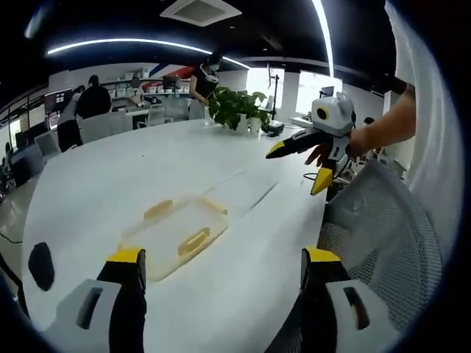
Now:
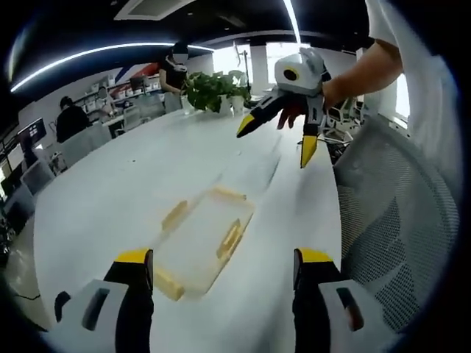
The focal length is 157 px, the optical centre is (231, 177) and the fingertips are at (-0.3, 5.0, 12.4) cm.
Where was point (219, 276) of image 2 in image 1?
[177, 271]
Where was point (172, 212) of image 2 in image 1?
[156, 206]
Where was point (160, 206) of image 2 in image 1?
[151, 200]
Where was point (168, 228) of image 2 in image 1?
[150, 219]
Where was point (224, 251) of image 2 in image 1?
[186, 250]
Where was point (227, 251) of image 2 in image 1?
[190, 251]
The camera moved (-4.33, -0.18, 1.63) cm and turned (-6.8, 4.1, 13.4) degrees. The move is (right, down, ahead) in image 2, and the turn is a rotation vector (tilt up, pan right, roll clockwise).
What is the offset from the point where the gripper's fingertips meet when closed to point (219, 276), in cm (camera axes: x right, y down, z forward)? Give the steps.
Same point in image 1: (177, 271)
Lens distortion: too large to triangulate
Estimated depth: about 16.6 cm
Right of the camera: about -1.5 cm
Down from the camera: about 12.3 cm
From the fingertips = (right, down, depth) - fingertips = (-1.5, 12.3, 16.6) - (-0.3, 5.0, 12.4) = (-1.2, 7.3, 4.2) cm
Between the fingers? no
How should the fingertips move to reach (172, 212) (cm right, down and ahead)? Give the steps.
Same point in image 1: (156, 206)
Lens distortion: too large to triangulate
Estimated depth: about 22.2 cm
Right of the camera: about -9.0 cm
Down from the camera: about 5.3 cm
From the fingertips = (right, down, depth) - fingertips = (-9.0, 5.3, 22.2) - (-0.3, 5.0, 12.4) = (-8.7, 0.3, 9.8) cm
Between the fingers? no
